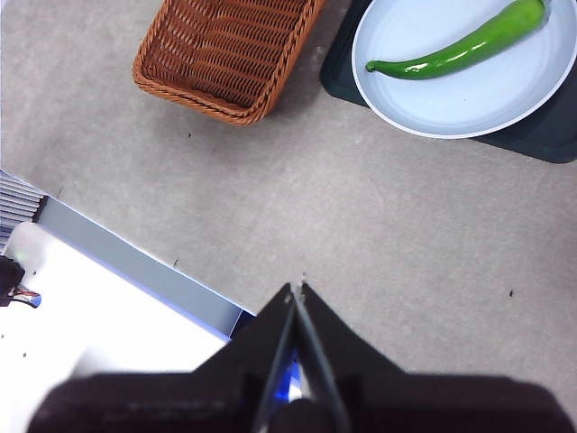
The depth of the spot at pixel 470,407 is 5.3 centimeters.
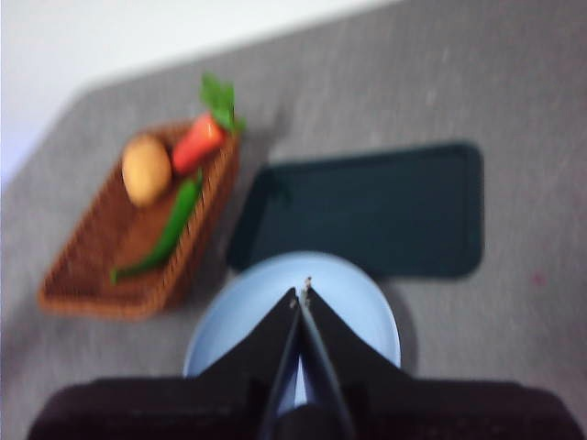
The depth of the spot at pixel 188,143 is 52.8 centimeters.
